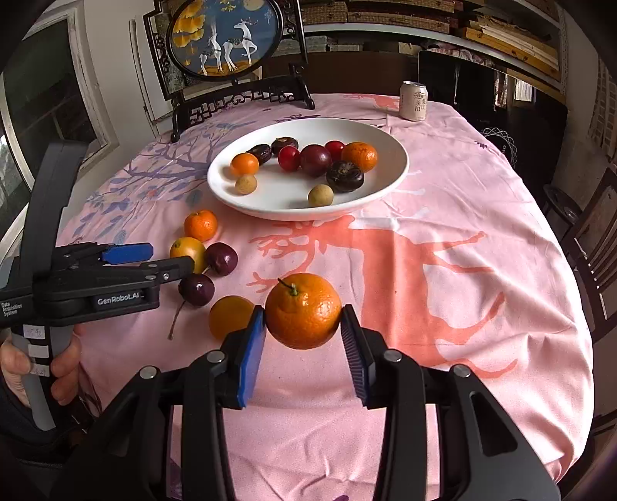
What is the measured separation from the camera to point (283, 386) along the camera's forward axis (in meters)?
0.14

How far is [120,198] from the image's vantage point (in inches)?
13.80

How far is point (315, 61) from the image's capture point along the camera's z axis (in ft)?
3.12

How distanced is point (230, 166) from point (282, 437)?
0.32 m

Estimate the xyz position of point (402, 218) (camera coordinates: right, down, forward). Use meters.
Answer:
(0.099, -0.034, 0.227)

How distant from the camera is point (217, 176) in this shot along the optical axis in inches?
10.96

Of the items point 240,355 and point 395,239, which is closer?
point 240,355

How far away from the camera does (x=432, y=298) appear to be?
6.54 inches

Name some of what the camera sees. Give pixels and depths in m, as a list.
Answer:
- pink floral tablecloth (444,239): 0.203 m
- pale drink can (413,101): 0.400 m

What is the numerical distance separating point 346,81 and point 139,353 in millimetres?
1322

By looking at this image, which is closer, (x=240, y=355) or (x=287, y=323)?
(x=240, y=355)

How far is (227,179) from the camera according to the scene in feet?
0.95

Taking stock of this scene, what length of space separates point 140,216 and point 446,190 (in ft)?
1.39

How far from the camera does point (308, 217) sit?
211 mm

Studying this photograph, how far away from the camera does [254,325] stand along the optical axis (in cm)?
10.0

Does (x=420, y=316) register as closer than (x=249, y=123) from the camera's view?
Yes

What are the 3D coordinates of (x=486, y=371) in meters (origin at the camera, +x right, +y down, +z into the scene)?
(0.124, 0.082, 0.112)

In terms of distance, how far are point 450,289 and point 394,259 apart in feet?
0.19
